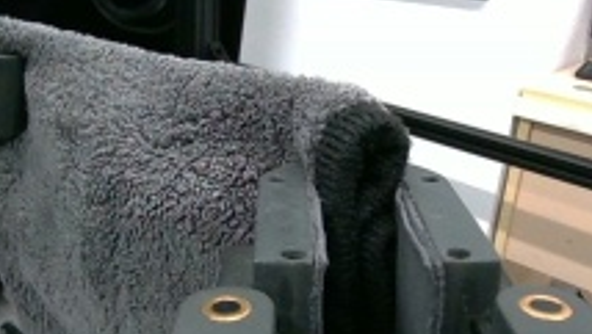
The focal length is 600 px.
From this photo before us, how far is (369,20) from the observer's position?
1498mm

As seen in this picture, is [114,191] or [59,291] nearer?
[114,191]

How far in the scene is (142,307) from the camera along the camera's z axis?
14.0 cm

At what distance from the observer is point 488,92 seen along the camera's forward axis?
53.06 inches

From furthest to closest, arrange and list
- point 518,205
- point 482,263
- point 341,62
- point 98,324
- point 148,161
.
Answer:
point 341,62
point 518,205
point 98,324
point 148,161
point 482,263

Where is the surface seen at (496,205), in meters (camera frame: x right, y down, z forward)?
(0.471, 0.091, 1.410)

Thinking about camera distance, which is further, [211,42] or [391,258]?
[211,42]

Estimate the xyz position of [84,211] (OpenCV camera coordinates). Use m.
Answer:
(-0.055, 0.012, 0.157)

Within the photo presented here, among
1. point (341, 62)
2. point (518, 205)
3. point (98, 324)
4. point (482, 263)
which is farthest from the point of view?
point (341, 62)

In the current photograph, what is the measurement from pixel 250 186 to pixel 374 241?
2.9cm

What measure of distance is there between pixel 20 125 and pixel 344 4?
1431 mm

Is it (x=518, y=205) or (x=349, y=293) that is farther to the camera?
(x=518, y=205)

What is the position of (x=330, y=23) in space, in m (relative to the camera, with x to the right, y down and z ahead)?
(0.091, -0.376, 1.577)

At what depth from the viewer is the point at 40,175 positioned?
17.4 cm

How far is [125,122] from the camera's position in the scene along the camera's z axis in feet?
0.482

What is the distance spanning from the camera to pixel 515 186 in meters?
1.402

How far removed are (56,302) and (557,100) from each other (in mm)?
1234

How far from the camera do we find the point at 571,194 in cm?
132.4

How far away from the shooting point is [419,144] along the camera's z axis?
1514mm

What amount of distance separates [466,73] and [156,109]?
1313 millimetres

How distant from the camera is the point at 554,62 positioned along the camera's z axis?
1418 millimetres

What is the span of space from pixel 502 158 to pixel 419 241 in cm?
99.5

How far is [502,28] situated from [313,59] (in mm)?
520
